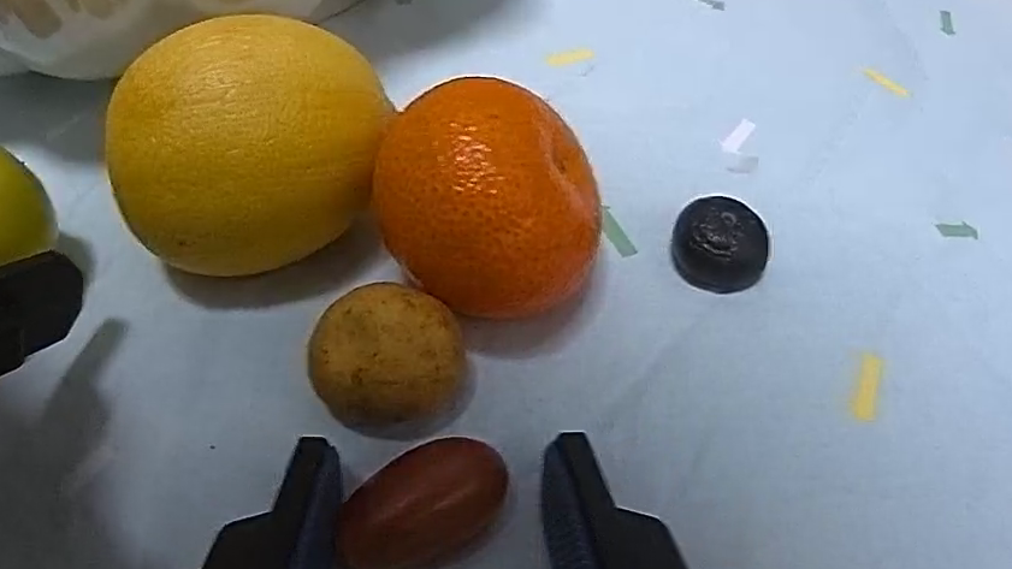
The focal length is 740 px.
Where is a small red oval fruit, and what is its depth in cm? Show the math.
Pixel: (438, 495)
Opposite edges: (346, 566), (496, 451)
Size in pixels = sqrt((496 - 346)^2 + (566 - 451)^2) = 189 px
Actual size ≈ 3.0 cm
Depth = focal length * actual size / size in pixels = 740 * 3.0 / 189 = 11.7 cm
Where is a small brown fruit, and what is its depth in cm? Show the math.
Pixel: (384, 348)
Opposite edges: (308, 354), (465, 354)
Size in pixels = 465 - 308 = 157 px
Actual size ≈ 2.7 cm
Depth = focal length * actual size / size in pixels = 740 * 2.7 / 157 = 12.7 cm
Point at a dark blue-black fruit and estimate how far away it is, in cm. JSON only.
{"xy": [718, 244], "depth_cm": 14.3}
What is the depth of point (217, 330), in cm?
14.9
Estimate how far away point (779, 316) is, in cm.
14.1
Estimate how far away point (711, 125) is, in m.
0.180
